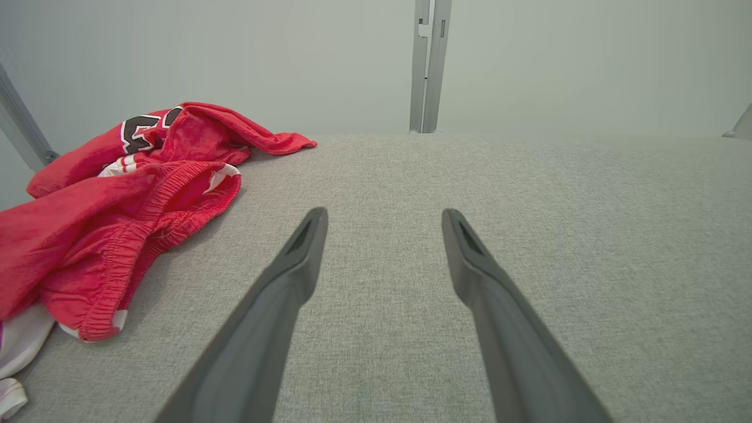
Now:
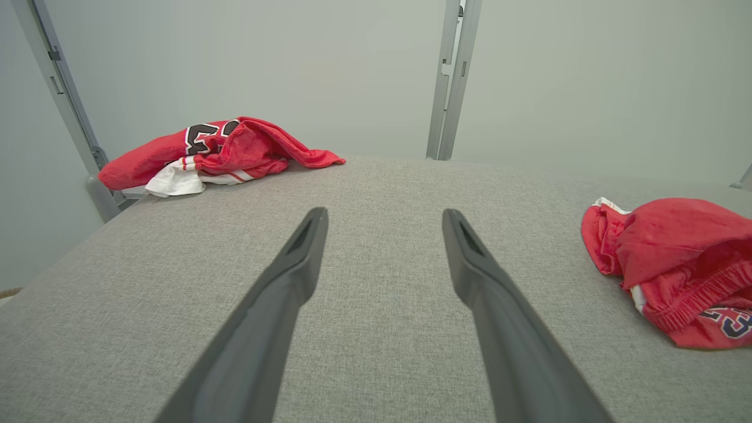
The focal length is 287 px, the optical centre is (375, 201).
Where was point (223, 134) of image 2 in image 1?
[165, 125]
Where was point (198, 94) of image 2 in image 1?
[151, 82]
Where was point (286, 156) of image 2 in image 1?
[247, 144]
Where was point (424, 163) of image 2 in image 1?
[406, 138]
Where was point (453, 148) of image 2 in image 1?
[438, 118]
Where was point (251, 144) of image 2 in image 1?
[200, 134]
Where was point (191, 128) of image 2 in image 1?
[128, 121]
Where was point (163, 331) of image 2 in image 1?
[98, 379]
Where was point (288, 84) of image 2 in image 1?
[250, 61]
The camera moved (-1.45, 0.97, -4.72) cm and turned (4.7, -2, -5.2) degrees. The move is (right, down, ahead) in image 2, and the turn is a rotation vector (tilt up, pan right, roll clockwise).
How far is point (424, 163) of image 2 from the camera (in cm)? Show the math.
In image 1: (406, 138)
Lens distortion: small
With the camera's turn undone = (406, 138) rotated by (-4.7, 2, 5.2) degrees = (420, 166)
Parallax in x = 420 - 424 = -4 px, too small to triangulate
Estimated depth ≈ 48.1 cm
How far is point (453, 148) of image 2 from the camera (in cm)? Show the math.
In image 1: (438, 118)
Lens distortion: small
With the camera's turn undone = (438, 118) rotated by (-4.7, 2, 5.2) degrees = (453, 149)
Parallax in y = 149 - 148 = 1 px, too small to triangulate
Estimated depth ≈ 82.1 cm
